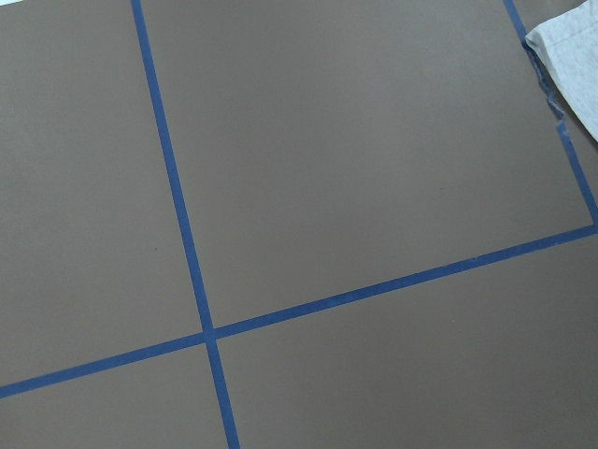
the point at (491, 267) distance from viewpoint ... 43 cm
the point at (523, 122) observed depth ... 46 cm
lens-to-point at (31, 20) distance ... 47 cm
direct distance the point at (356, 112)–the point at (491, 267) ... 21 cm
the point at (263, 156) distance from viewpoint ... 45 cm
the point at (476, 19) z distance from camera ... 48 cm
